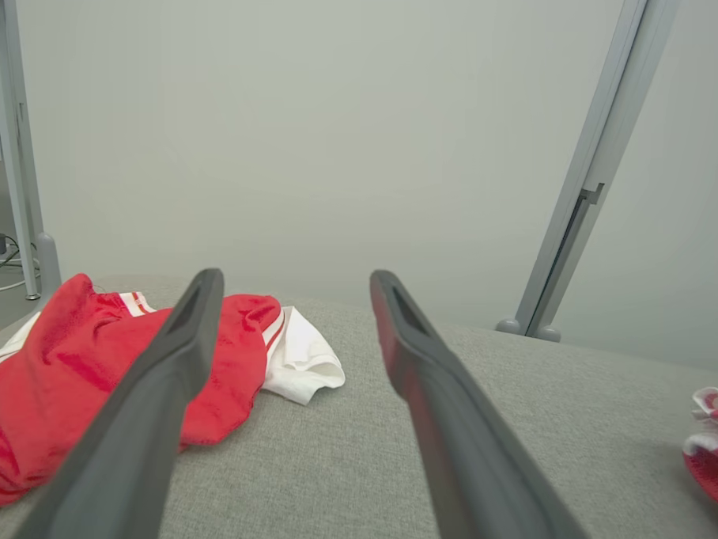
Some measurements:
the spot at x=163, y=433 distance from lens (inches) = 2.5
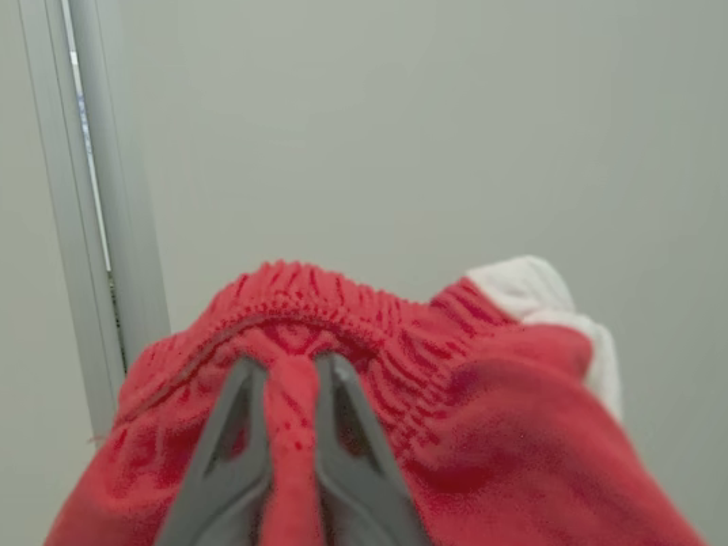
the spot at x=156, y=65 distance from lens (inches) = 19.1
